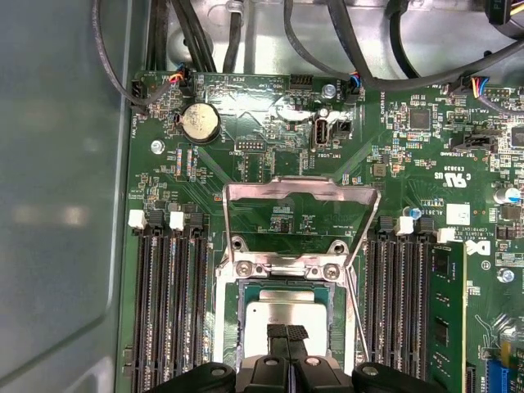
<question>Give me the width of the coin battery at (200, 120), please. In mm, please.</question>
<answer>22 millimetres.</answer>
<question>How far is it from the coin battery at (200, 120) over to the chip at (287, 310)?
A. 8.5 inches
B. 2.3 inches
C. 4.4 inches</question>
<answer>C</answer>
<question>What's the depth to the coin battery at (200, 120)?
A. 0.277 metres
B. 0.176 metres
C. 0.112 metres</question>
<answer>B</answer>
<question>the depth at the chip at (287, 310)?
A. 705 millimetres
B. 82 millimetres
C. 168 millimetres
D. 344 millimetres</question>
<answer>C</answer>
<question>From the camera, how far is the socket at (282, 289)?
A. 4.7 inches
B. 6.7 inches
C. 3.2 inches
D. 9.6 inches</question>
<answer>B</answer>
